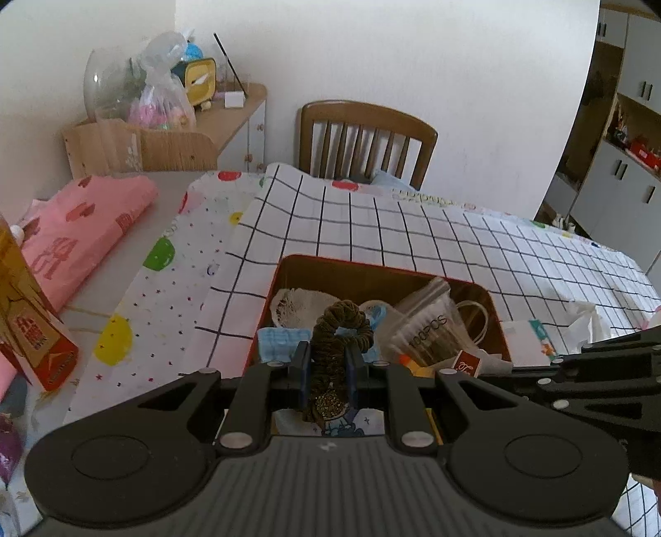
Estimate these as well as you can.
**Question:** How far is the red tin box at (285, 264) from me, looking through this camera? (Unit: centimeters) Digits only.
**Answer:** 24.3

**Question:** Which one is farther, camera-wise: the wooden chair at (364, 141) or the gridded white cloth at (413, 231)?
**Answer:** wooden chair

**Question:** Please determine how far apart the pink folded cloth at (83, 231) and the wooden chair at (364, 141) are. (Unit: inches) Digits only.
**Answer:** 36.8

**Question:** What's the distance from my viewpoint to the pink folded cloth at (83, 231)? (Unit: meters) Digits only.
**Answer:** 0.303

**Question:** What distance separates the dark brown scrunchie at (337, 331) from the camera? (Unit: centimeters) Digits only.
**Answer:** 15.4

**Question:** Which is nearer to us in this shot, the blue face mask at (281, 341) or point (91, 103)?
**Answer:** blue face mask at (281, 341)

